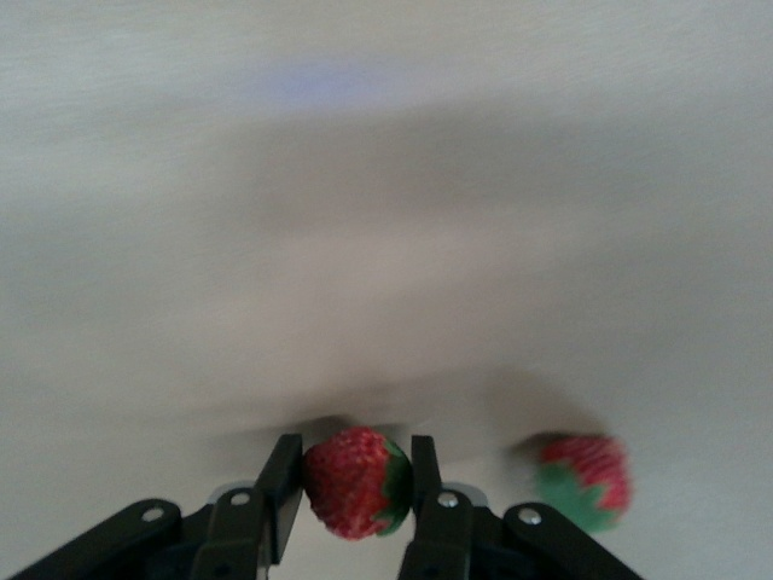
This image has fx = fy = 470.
Query: I'm curious how wide the strawberry at [355, 471] is.
[a] 0.063 metres
[b] 0.031 metres
Result: [b]
